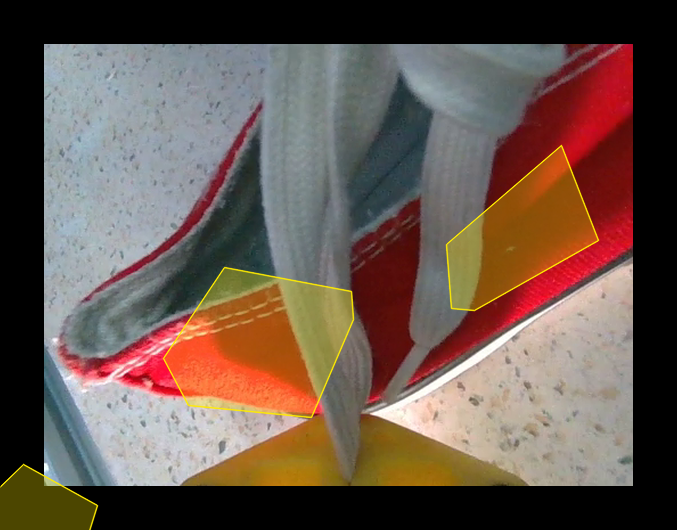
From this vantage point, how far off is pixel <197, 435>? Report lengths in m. It's roughly 0.17m from the lens.
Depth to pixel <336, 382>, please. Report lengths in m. The camera is 0.08m from pixel <336, 382>.
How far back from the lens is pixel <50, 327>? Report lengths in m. Around 0.24m.
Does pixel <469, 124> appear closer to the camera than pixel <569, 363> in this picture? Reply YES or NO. YES
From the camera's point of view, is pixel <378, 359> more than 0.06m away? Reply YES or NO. YES
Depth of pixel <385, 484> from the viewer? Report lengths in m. 0.06m, roughly.
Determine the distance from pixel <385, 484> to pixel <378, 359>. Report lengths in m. Just about 0.03m.
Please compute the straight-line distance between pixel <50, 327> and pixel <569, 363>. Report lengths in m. Just about 0.25m.
